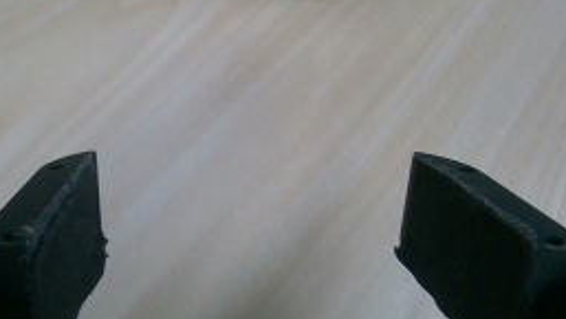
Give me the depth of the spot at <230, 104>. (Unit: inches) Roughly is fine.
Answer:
Approximately 7 in.
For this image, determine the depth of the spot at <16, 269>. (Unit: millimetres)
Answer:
Approximately 62 mm.
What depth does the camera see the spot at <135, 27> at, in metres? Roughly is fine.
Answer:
About 0.18 m from the camera.
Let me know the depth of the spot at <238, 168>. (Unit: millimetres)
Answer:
Its depth is about 155 mm.
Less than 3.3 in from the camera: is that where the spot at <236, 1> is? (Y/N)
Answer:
N
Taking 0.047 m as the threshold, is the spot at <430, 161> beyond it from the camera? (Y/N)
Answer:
Y
